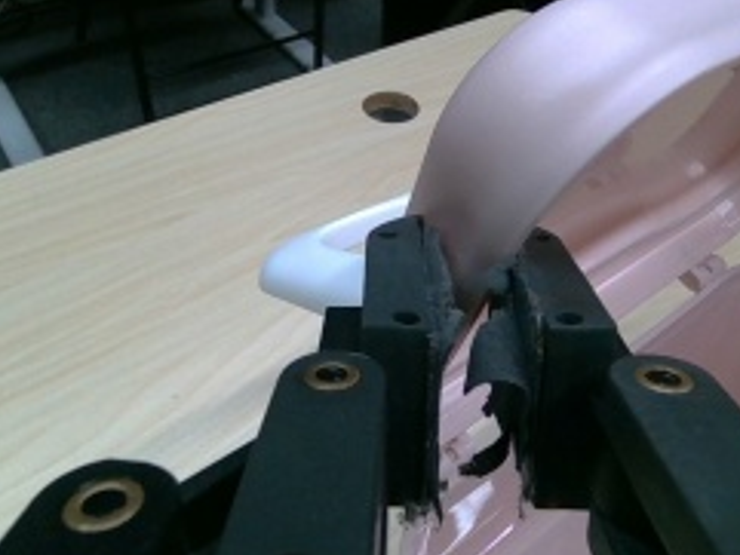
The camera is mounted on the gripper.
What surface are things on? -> A light wood-grain table
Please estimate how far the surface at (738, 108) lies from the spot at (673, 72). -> The distance from the surface at (738, 108) to the spot at (673, 72) is 7.4 in.
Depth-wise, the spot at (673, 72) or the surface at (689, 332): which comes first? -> Between the spot at (673, 72) and the surface at (689, 332), the one more in the foreground is the spot at (673, 72).
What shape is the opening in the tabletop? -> It is round.
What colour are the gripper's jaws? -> Black
